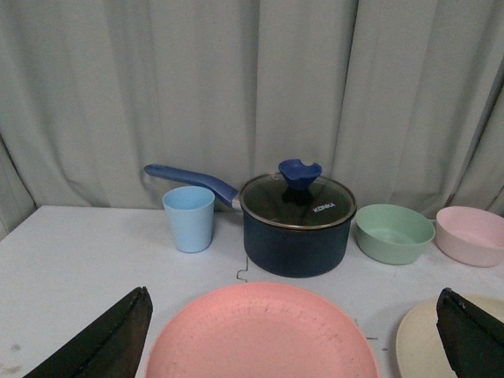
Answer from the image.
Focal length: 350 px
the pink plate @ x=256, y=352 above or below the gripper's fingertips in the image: Below
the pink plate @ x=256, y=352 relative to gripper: Left by 7mm / down by 253mm / forward by 183mm
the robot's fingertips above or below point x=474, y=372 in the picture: Above
